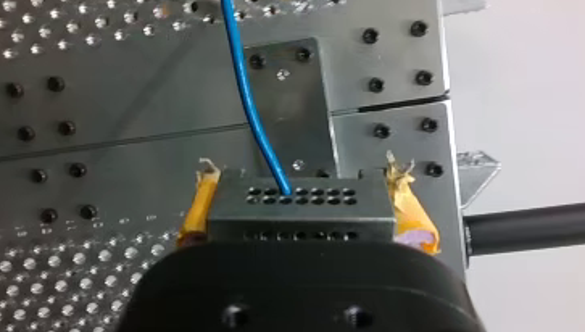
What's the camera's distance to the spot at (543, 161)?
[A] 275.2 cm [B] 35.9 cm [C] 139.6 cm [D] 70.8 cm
[B] 35.9 cm

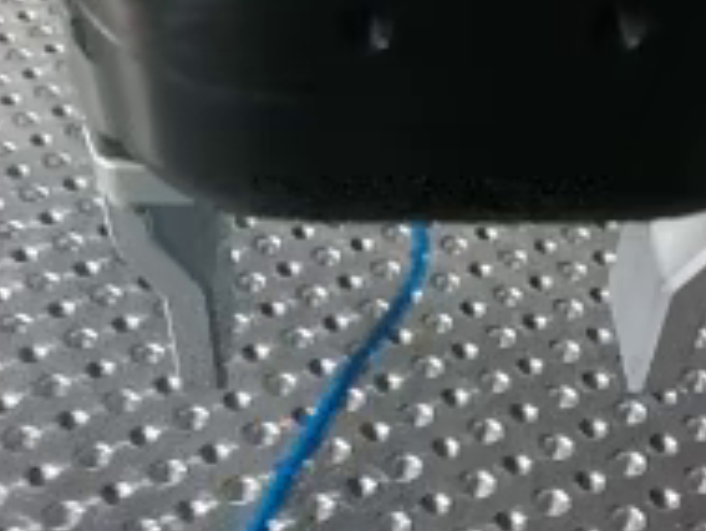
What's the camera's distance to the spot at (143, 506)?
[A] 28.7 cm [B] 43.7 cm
[A] 28.7 cm

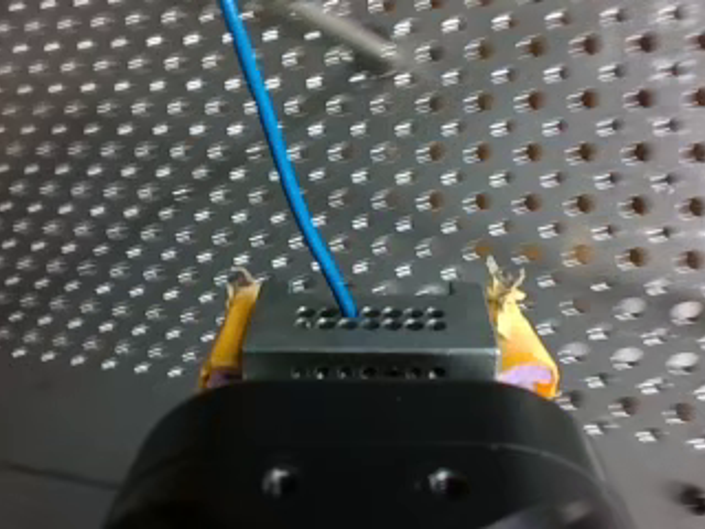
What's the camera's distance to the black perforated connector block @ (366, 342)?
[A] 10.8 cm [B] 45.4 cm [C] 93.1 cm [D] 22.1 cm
[A] 10.8 cm

